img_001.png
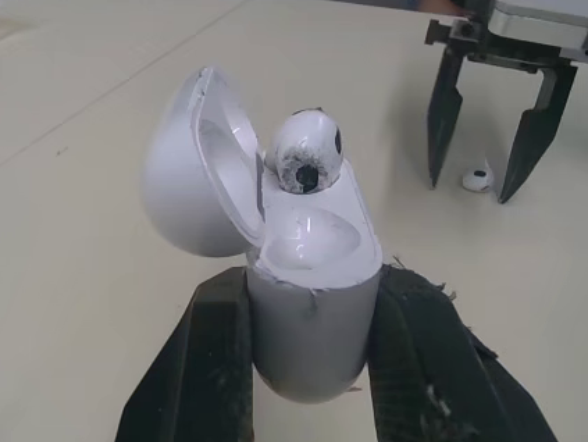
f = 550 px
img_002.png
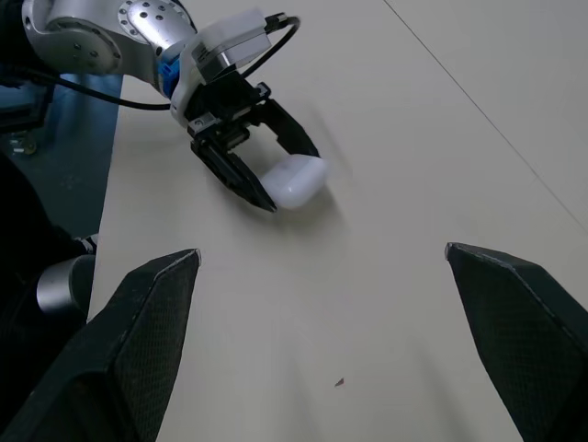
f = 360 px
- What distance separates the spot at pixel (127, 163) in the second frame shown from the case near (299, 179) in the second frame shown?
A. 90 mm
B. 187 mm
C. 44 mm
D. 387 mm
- B. 187 mm
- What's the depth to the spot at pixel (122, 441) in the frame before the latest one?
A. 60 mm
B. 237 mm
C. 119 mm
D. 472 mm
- A. 60 mm
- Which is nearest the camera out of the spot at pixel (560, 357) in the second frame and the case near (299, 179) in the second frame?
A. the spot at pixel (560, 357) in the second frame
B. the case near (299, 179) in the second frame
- A. the spot at pixel (560, 357) in the second frame
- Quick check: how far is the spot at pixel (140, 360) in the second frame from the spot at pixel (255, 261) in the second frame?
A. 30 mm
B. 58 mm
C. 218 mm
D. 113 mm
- C. 218 mm
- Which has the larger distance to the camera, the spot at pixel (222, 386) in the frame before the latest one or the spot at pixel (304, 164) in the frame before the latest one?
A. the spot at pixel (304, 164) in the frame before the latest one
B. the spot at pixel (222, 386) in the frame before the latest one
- A. the spot at pixel (304, 164) in the frame before the latest one
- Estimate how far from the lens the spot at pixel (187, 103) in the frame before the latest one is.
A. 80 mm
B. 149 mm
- A. 80 mm
